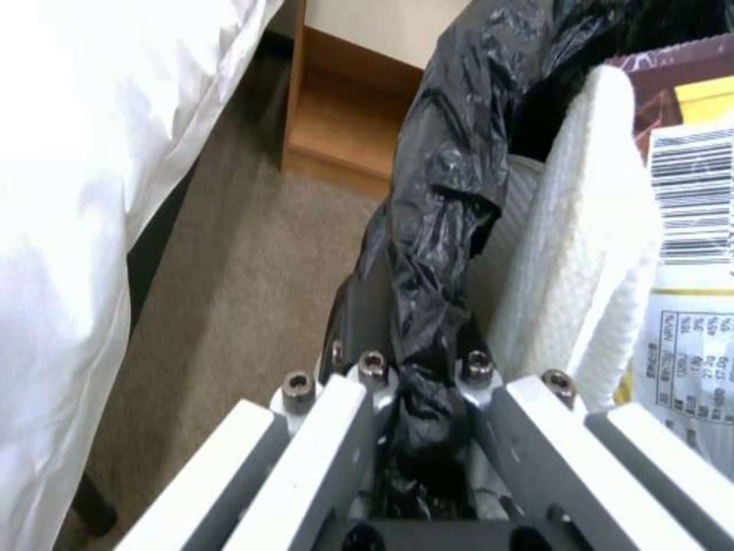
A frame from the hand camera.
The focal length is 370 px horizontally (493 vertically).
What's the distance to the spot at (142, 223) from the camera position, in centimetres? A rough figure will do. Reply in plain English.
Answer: From the viewpoint of this photo, the spot at (142, 223) is 29cm away.
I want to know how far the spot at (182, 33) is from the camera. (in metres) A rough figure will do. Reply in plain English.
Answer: From the viewpoint of this photo, the spot at (182, 33) is 0.26m away.
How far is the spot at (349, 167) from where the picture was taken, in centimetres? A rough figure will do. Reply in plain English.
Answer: The spot at (349, 167) lies at roughly 88cm from the camera.
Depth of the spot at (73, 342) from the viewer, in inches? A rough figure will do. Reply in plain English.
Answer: The depth of the spot at (73, 342) is 7in.
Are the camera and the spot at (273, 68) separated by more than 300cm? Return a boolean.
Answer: false
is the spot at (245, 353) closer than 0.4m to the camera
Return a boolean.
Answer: false
